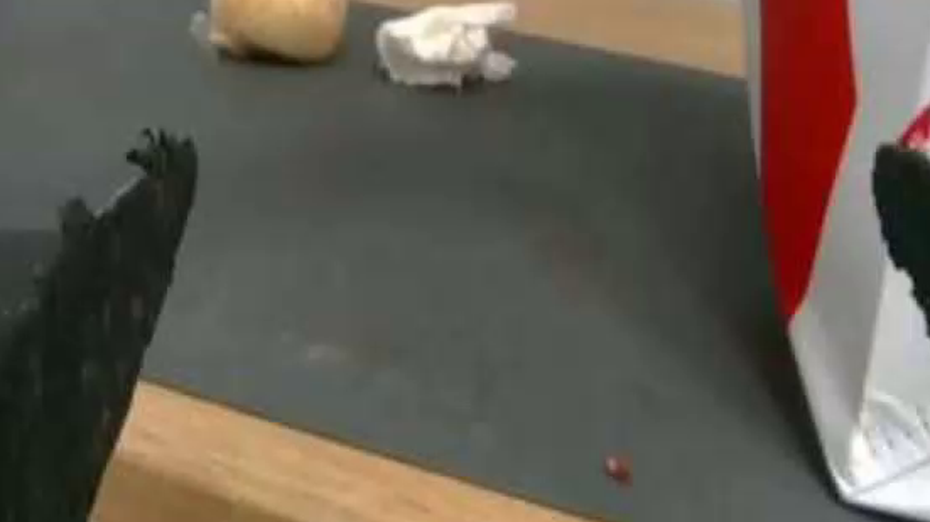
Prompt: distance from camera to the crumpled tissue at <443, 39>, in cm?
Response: 47.6 centimetres

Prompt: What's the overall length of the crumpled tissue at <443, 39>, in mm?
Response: 69 millimetres

